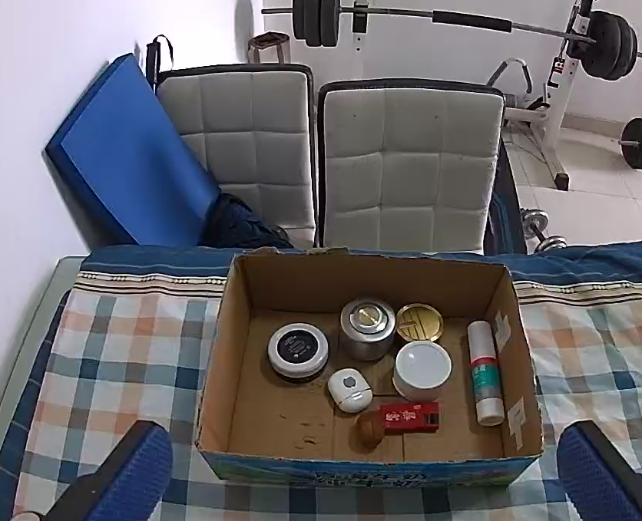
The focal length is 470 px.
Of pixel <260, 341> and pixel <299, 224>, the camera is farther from pixel <299, 224>.
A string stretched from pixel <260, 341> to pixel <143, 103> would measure 60 centimetres.
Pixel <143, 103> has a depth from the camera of 89 centimetres.
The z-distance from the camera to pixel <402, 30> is 206 centimetres.
